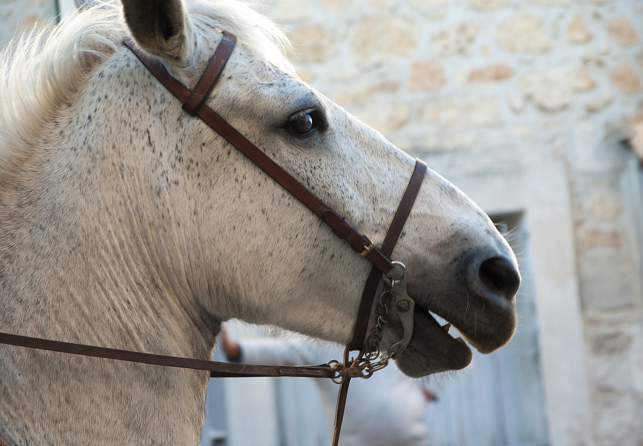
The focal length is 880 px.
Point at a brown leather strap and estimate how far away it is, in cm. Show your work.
Position in the image: (263, 161)
Endpoints: (123, 39), (389, 269)
Size in the image = sqrt((389 - 123)^2 + (269 - 39)^2) = 352 px
True size: about 56.1 cm
Distance from the camera = focal length * true size / size in the image = 880 * 56.1 / 352 = 140.2 cm
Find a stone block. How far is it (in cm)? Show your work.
Position in the image: (385, 38)
Endpoints: (350, 44), (418, 31)
Size in the image = sqrt((418 - 350)^2 + (44 - 31)^2) = 69 px
True size: about 25.3 cm
Distance from the camera = focal length * true size / size in the image = 880 * 25.3 / 69 = 322.7 cm
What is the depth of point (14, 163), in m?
1.39
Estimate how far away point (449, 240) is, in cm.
145.3
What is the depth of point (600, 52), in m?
3.31
